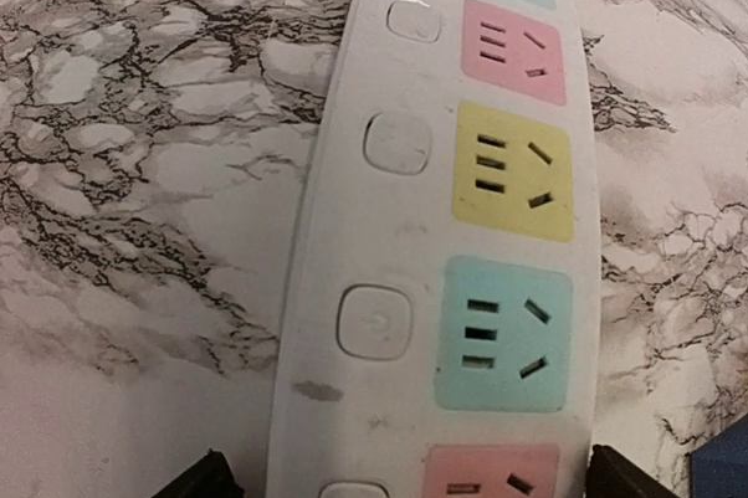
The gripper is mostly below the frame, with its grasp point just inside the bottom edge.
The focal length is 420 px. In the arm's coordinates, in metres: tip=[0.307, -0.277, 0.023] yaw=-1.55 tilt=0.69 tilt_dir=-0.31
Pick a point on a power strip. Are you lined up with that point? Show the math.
Power strip: pixel (437, 376)
Going straight down, the gripper lands at: (409, 479)
Gap right in the image ~ 0.003 m
Gap up in the image ~ 0.026 m
Image right, in the arm's axes = (cos(yaw), sin(yaw)) = (cos(-1.55), sin(-1.55)) = (0.021, -1.000)
Image up, in the arm's axes = (-sin(yaw), cos(yaw)) = (1.000, 0.021)
Move = gap right * image right + gap up * image up = 0.003 * (0.021, -1.000) + 0.026 * (1.000, 0.021) = (0.026, -0.002) m
New position = tip + move = (0.307, -0.277) + (0.026, -0.002) = (0.333, -0.279) m
Length of the move = sqrt(0.026**2 + (-0.002)**2) = 0.026 m
Lined up (within 0.02 m)? 0.026 >= 0.02, so no
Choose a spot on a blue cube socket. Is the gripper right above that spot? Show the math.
Blue cube socket: pixel (506, 314)
Going straight down, the gripper lands at: (409, 479)
Gap right in the image ~ 0.019 m
Gap up in the image ~ 0.040 m
Image right, in the arm's axes = (cos(yaw), sin(yaw)) = (cos(-1.55), sin(-1.55)) = (0.021, -1.000)
Image up, in the arm's axes = (-sin(yaw), cos(yaw)) = (1.000, 0.021)
Move = gap right * image right + gap up * image up = 0.019 * (0.021, -1.000) + 0.040 * (1.000, 0.021) = (0.040, -0.018) m
New position = tip + move = (0.307, -0.277) + (0.040, -0.018) = (0.347, -0.295) m
Length of the move = sqrt(0.040**2 + (-0.018)**2) = 0.044 m
Lined up (within 0.02 m)? 0.044 >= 0.02, so no
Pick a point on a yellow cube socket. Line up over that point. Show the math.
Yellow cube socket: pixel (512, 181)
Going straight down, the gripper lands at: (409, 479)
Gap right in the image ~ 0.022 m
Gap up in the image ~ 0.072 m
Image right, in the arm's axes = (cos(yaw), sin(yaw)) = (cos(-1.55), sin(-1.55)) = (0.021, -1.000)
Image up, in the arm's axes = (-sin(yaw), cos(yaw)) = (1.000, 0.021)
Move = gap right * image right + gap up * image up = 0.022 * (0.021, -1.000) + 0.072 * (1.000, 0.021) = (0.072, -0.020) m
New position = tip + move = (0.307, -0.277) + (0.072, -0.020) = (0.379, -0.297) m
Length of the move = sqrt(0.072**2 + (-0.020)**2) = 0.075 m
Already lined up (within 0.02 m)? 0.075 >= 0.02, so no
